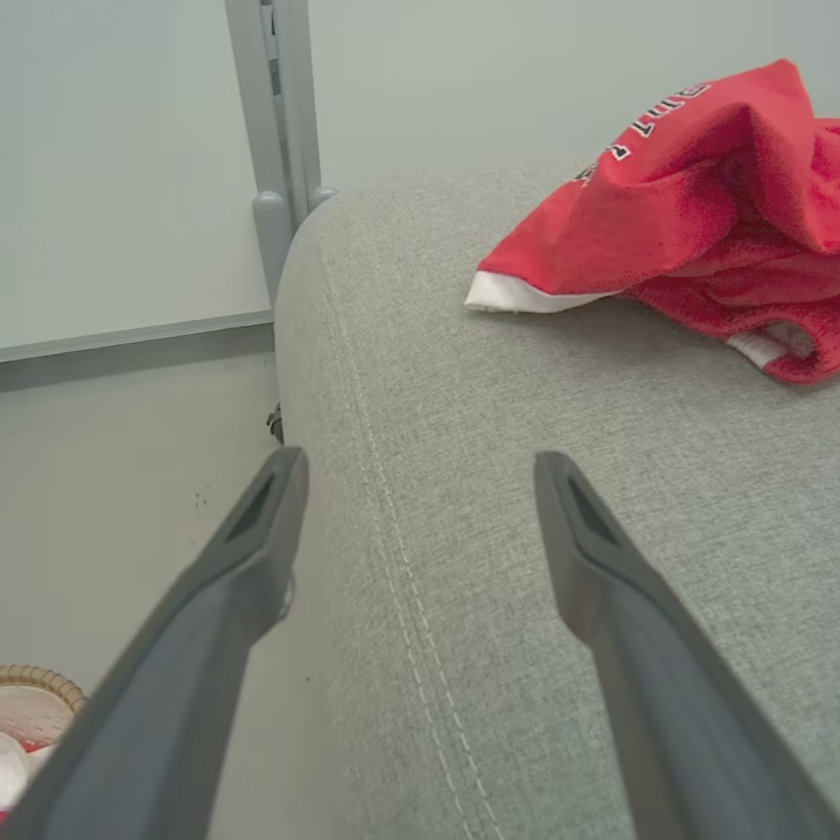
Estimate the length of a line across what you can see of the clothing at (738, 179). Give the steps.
Real size ≈ 9.6 cm
Edge pixels: (702, 333), (765, 66)
Size in the image = √((765 - 702)² + (333 - 66)²) = 274 px
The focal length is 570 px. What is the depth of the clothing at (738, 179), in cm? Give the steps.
Distance = focal length · real size / size in the image = 570 · 9.6 / 274 = 20.0 cm
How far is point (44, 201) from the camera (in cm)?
62.1
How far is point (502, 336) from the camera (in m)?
0.260
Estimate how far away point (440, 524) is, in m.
0.207
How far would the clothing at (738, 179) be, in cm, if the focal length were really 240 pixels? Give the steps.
Distance = focal length · real size / size in the image = 240 · 9.6 / 274 = 8.4 cm
